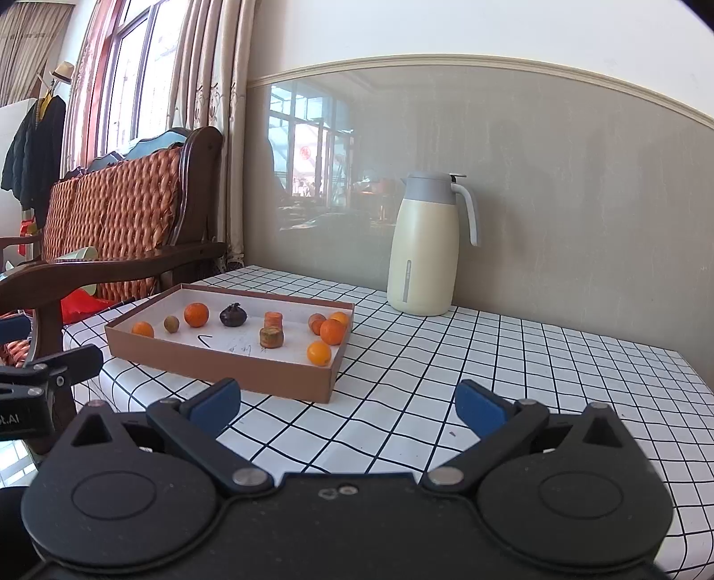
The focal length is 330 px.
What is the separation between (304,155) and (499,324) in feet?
2.047

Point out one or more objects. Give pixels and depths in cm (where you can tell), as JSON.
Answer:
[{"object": "worktop", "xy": [491, 379]}, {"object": "cardboard tray", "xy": [223, 364], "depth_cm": 35.8}]

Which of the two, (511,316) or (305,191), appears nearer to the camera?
(511,316)

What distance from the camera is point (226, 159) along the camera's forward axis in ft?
2.786

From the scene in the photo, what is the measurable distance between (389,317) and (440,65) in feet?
1.898

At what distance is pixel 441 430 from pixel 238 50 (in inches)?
41.46

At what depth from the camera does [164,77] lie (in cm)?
113.8

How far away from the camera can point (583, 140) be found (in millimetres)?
504

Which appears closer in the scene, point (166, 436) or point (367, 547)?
point (367, 547)

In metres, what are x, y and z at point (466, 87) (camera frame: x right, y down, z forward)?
(0.258, -0.472, 0.583)

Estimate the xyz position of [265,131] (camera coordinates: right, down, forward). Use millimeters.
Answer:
(-235, -489, 836)

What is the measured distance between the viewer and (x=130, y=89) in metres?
1.406

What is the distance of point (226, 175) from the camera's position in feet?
2.834

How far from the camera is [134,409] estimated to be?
31.7cm

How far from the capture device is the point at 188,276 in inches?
32.38

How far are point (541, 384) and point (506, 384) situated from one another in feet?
0.194

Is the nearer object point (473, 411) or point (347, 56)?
point (473, 411)

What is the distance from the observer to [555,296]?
62.1cm
